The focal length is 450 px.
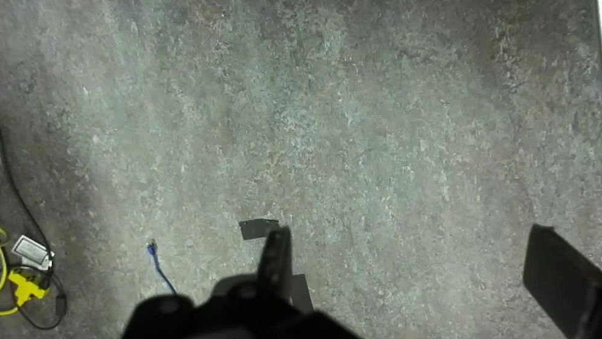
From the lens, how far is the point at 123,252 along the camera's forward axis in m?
1.176

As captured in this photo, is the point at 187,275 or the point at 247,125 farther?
the point at 187,275

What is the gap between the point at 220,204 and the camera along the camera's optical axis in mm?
1082

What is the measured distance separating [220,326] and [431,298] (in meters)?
1.017

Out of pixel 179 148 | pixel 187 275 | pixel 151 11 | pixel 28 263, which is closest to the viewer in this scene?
pixel 151 11

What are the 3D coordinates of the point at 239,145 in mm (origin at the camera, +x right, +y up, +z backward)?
(-139, 54, -1033)

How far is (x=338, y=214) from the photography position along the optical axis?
1027 millimetres

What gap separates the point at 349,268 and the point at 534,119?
1.703ft

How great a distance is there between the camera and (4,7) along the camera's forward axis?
106.0 cm

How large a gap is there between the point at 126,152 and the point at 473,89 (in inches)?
31.61

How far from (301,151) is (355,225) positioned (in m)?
0.211

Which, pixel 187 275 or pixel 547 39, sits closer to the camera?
pixel 547 39

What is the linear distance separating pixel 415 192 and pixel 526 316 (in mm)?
396

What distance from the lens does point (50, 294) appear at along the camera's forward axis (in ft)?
4.148

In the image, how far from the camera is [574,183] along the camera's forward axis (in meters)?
0.898

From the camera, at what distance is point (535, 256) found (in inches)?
5.84

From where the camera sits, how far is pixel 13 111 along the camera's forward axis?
1.128 meters

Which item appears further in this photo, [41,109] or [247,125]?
[41,109]

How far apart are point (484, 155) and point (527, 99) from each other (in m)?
0.138

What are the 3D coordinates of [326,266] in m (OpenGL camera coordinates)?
(0.061, -0.235, -1.069)

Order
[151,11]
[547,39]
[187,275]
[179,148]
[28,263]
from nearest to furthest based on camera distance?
[547,39] < [151,11] < [179,148] < [187,275] < [28,263]

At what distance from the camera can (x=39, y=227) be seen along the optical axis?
1.207m

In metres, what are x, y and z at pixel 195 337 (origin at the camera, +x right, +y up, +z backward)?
(-0.025, -0.040, -0.107)
